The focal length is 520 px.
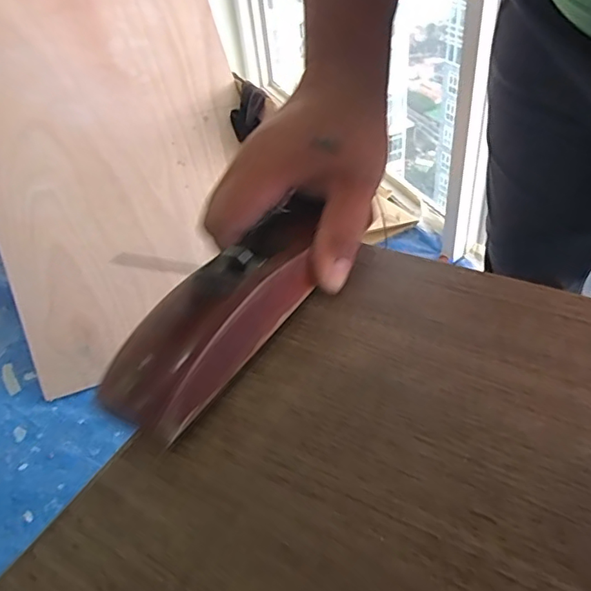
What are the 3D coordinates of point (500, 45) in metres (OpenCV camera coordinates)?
(0.193, -0.235, 0.484)

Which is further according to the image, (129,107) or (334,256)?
(129,107)

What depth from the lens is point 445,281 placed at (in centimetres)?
28.4

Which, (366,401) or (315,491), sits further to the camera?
(366,401)

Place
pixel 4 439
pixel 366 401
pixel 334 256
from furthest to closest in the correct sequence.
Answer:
1. pixel 4 439
2. pixel 334 256
3. pixel 366 401

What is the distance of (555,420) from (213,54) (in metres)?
1.176

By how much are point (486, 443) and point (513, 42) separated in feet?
1.327

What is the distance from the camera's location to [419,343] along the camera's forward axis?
0.838ft

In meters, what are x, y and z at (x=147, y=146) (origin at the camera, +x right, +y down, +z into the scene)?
(-0.326, -0.329, 1.136)

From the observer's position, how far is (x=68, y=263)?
3.599 feet

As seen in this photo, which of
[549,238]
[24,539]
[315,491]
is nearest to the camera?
[315,491]

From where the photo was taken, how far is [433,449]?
211 millimetres

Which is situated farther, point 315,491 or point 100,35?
point 100,35

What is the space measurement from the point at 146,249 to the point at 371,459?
3.218ft

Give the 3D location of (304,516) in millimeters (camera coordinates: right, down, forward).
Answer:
(3, 83, 194)

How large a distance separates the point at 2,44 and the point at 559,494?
1.298 metres

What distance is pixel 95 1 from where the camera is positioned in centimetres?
112.9

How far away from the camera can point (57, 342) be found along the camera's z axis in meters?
1.072

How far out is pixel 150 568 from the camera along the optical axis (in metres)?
0.187

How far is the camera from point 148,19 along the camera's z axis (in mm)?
1150

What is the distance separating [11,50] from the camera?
3.598 ft

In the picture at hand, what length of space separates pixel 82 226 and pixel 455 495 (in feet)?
3.534

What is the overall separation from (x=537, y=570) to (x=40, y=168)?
1181mm
